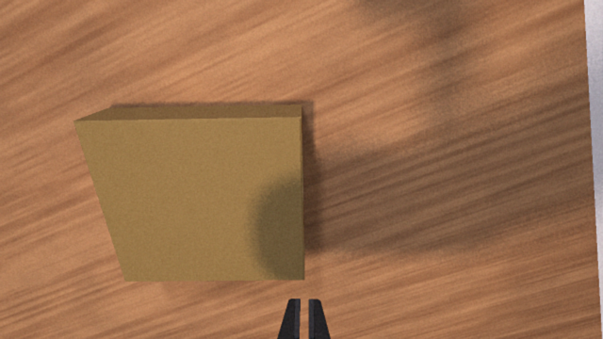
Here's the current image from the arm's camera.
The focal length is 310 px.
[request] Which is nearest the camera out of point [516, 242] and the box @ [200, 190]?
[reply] the box @ [200, 190]
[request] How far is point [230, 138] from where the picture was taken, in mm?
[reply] 121 mm
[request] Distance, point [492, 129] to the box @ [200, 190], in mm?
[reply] 136 mm
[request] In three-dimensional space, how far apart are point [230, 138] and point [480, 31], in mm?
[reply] 112 mm
